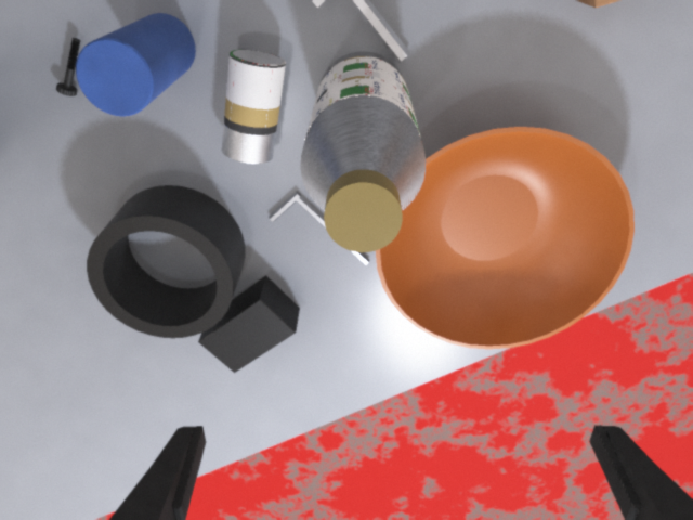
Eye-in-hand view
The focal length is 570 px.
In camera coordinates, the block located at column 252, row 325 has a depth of 418 mm.
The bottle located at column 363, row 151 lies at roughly 232 mm from the camera.
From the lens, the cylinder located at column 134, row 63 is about 273 mm away.
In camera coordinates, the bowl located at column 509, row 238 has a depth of 409 mm.
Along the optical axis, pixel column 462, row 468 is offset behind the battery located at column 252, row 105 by 1321 mm.
